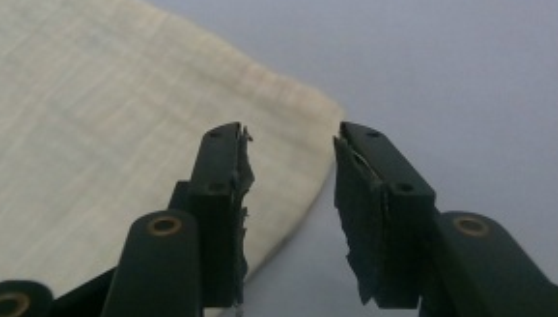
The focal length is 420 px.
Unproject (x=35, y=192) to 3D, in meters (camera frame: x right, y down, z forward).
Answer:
(-0.089, 0.012, 0.148)

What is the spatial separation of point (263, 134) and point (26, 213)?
89mm

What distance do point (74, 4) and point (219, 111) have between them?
3.84 inches

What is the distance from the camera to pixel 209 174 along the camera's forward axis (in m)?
0.082

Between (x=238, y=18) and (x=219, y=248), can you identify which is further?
(x=238, y=18)

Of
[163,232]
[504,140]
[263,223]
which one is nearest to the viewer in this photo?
[163,232]

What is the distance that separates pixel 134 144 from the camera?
0.158 m

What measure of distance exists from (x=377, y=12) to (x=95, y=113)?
0.428 feet

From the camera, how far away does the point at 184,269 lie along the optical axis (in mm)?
61

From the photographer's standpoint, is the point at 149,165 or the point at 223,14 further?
the point at 223,14

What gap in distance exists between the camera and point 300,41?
0.182 meters

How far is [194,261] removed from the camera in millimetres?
63

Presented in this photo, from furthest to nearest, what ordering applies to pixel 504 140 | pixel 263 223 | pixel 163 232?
pixel 504 140, pixel 263 223, pixel 163 232

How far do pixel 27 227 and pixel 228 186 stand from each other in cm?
10.3

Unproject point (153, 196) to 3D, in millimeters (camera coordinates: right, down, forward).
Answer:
(-45, 13, 148)

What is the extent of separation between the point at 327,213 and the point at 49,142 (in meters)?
0.109

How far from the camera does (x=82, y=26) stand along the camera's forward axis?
0.186 m

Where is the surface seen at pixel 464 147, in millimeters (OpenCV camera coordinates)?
(68, -4, 158)

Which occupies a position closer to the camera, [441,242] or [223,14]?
[441,242]

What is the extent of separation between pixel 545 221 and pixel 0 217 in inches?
7.36

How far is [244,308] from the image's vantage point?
5.17 inches

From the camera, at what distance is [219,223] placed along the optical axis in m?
0.076

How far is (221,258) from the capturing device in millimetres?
77
